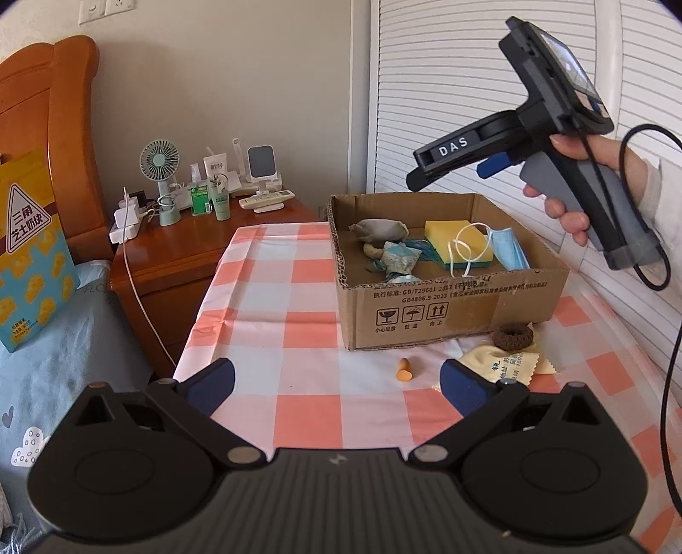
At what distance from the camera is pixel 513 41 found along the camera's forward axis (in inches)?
5.21

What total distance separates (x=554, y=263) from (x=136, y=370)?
0.76 metres

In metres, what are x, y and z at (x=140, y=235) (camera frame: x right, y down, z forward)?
(-0.476, -0.124, 0.654)

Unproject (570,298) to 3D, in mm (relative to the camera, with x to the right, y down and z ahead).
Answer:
(326, 17, 358)

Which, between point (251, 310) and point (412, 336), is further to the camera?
point (251, 310)

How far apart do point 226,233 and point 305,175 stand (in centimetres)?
47.9

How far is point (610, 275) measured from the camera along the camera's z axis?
388 mm

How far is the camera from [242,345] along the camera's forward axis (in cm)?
30.8

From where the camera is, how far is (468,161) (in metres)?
0.21

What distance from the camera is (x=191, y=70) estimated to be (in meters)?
0.67

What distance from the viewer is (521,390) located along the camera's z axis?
0.08 m

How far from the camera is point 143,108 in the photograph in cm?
66.5

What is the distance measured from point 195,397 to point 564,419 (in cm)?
11.9

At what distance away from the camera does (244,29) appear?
0.67 m

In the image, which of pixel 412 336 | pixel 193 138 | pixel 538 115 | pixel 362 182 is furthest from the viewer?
pixel 362 182

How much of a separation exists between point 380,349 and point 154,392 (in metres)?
0.25

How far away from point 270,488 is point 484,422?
5.3 cm

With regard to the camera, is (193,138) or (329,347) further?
(193,138)

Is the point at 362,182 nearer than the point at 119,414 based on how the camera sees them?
No

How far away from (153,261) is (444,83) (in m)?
0.78

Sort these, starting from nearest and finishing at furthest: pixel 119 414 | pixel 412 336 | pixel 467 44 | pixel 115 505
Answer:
pixel 115 505 → pixel 119 414 → pixel 412 336 → pixel 467 44

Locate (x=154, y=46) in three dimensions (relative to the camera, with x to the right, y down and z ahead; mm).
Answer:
(-506, -663, 574)

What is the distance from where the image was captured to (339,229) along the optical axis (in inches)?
19.24
